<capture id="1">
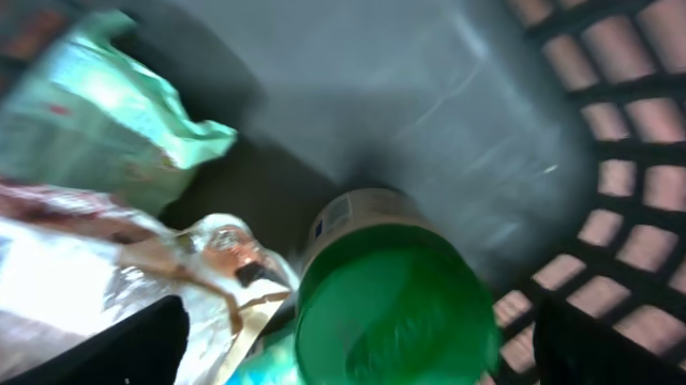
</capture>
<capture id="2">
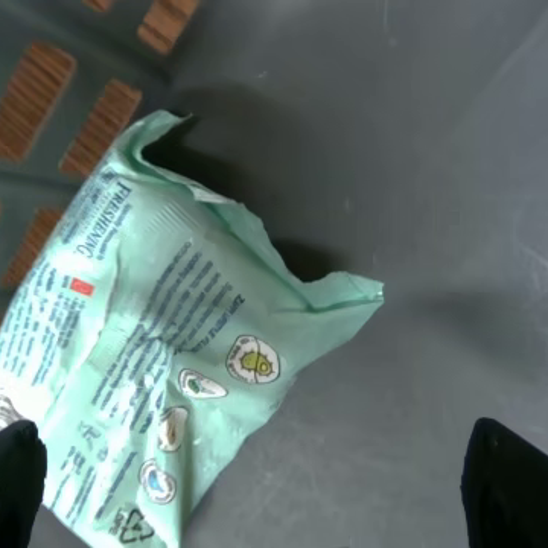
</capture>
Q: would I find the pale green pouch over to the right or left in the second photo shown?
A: Left
